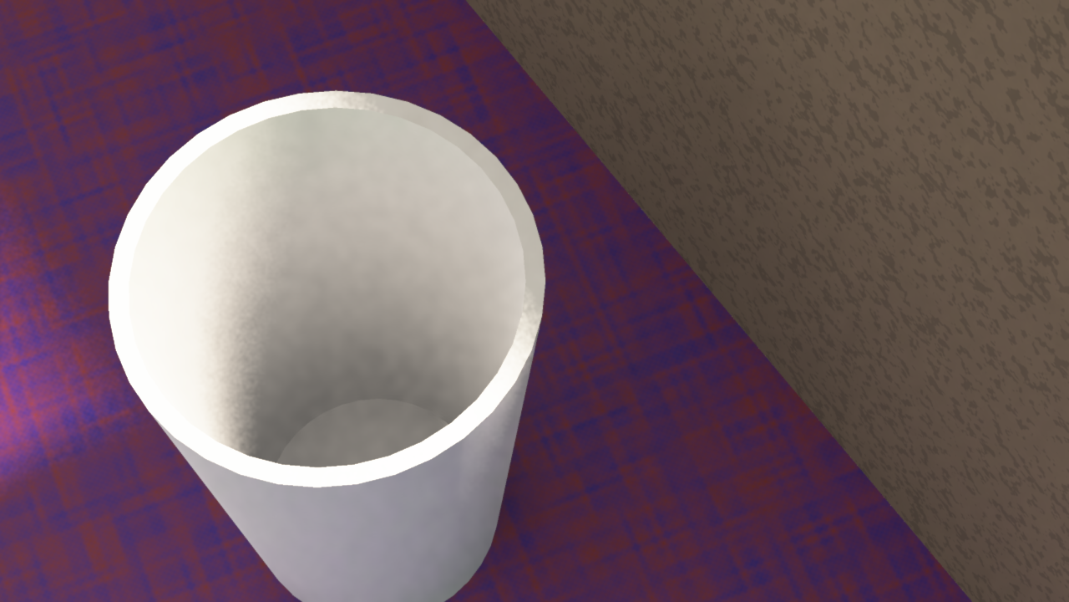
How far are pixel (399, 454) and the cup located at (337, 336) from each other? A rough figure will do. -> 9 centimeters
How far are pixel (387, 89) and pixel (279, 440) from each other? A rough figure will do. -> 8 centimeters
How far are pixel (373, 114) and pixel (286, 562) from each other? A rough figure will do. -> 8 centimeters
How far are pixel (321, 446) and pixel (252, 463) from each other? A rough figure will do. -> 10 centimeters
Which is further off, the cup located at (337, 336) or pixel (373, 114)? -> the cup located at (337, 336)
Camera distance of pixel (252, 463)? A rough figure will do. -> 35 centimeters
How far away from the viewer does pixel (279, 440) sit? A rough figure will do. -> 45 centimeters
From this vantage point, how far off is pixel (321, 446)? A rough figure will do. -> 45 centimeters
